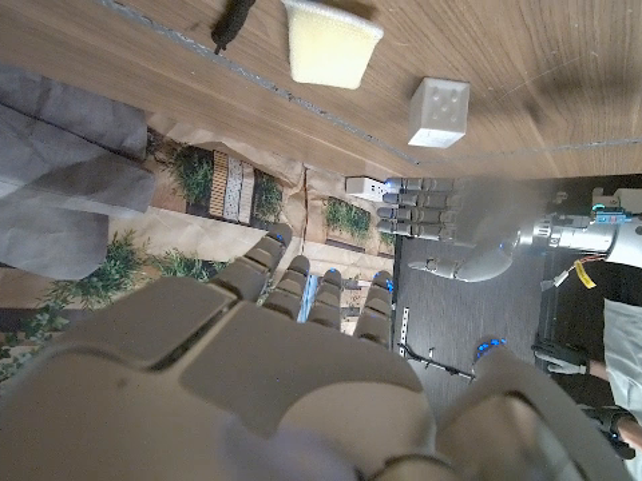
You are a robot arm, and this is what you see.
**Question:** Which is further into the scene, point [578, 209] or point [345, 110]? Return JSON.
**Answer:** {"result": "point [345, 110]"}

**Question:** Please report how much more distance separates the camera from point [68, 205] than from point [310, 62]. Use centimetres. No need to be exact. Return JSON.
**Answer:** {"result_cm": 20}

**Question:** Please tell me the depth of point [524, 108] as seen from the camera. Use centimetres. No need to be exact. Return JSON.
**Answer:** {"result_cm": 36}

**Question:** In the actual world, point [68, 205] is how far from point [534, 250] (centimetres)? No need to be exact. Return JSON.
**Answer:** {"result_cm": 66}

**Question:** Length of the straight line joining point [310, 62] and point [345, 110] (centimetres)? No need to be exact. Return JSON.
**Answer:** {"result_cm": 16}

